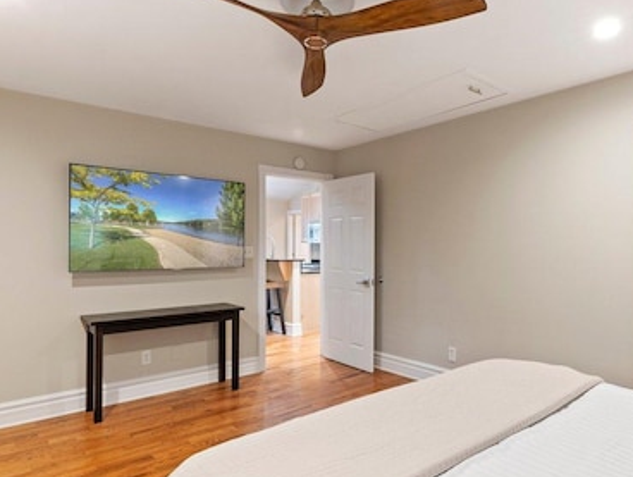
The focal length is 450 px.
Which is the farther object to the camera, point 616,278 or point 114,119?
point 114,119

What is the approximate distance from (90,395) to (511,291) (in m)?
3.32

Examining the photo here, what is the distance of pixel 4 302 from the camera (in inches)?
134

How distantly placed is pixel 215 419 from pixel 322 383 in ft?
3.75

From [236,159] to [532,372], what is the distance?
10.9ft

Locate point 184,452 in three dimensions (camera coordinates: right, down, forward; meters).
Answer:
(-0.79, 1.32, 2.83)

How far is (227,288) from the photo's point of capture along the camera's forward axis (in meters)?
4.38

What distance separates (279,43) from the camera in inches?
100

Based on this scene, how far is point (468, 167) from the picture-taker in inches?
146

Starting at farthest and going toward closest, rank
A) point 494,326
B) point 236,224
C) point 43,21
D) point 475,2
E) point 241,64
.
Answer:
point 236,224 > point 494,326 > point 241,64 > point 43,21 > point 475,2

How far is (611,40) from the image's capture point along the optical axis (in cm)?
234

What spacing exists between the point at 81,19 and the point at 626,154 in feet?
10.4

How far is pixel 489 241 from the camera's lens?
353cm

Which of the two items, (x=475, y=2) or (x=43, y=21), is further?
(x=43, y=21)

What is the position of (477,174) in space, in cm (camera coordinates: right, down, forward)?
(134, -52, 364)

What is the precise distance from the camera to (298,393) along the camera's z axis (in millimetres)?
3895

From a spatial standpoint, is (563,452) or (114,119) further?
(114,119)

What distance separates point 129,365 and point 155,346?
24 centimetres

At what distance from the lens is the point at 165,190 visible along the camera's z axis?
3993 millimetres

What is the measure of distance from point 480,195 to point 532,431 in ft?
8.04

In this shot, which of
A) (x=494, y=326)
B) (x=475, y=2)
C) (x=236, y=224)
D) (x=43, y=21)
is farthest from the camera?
(x=236, y=224)

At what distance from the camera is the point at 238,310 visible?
4.06 meters

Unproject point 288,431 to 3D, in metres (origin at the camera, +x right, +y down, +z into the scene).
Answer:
(-0.08, 0.63, 1.46)
